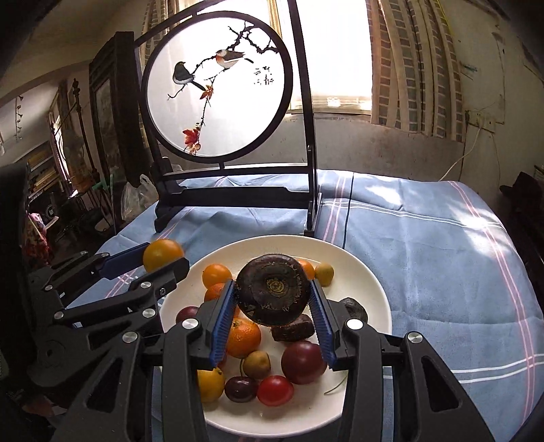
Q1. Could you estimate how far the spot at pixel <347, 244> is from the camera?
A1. 0.317m

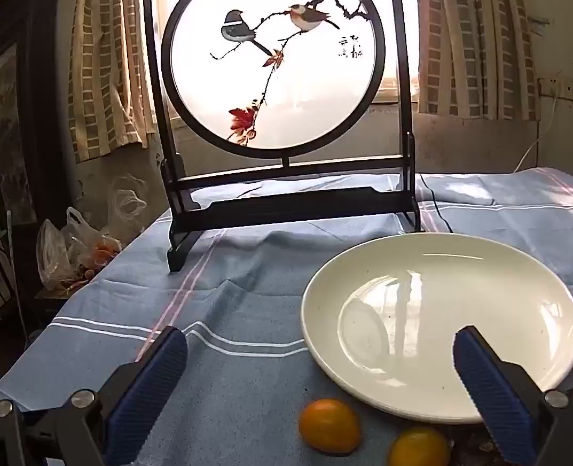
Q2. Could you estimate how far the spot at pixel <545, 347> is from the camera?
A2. 0.198m

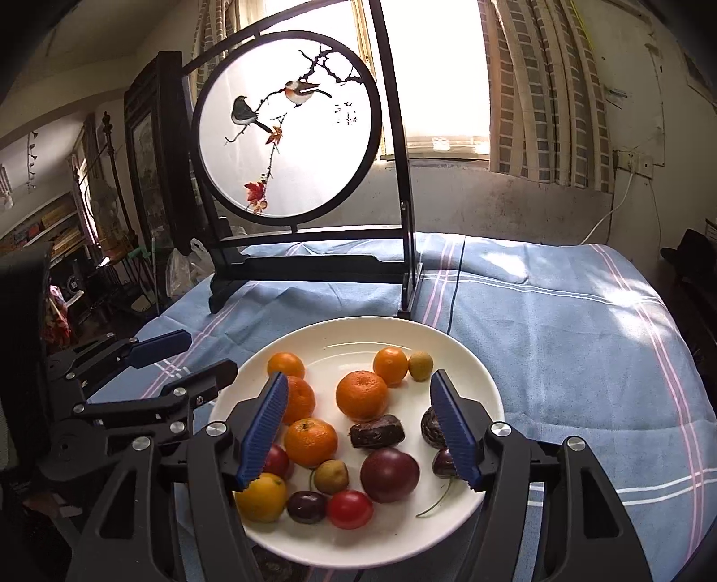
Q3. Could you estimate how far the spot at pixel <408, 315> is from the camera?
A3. 0.337m

